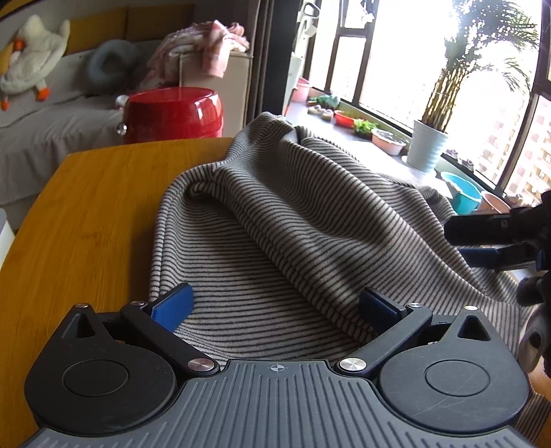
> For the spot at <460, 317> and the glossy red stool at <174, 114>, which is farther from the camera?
the glossy red stool at <174, 114>
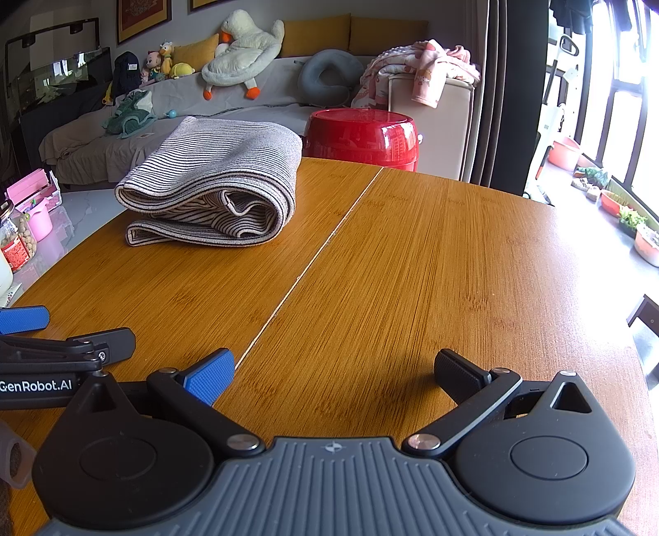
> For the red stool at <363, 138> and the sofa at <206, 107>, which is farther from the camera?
the sofa
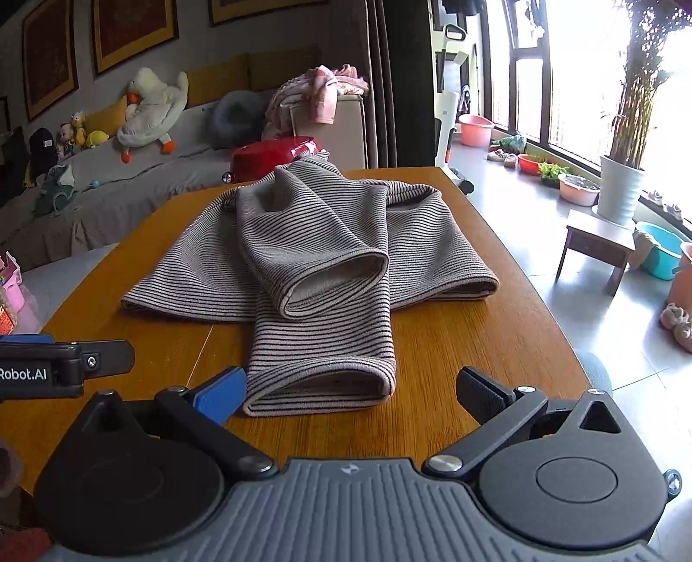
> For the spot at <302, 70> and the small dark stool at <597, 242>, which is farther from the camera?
the spot at <302, 70>
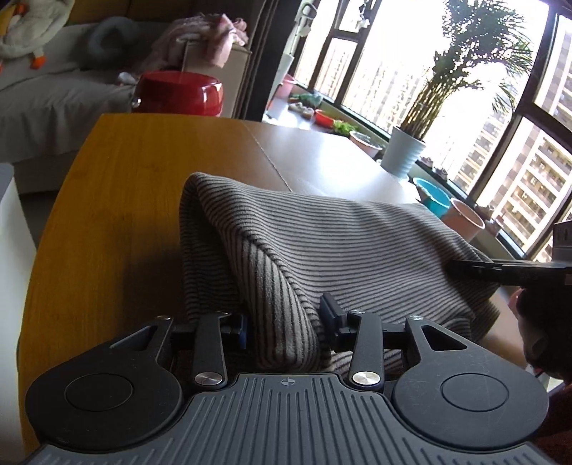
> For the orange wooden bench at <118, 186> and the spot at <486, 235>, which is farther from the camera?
the spot at <486, 235>
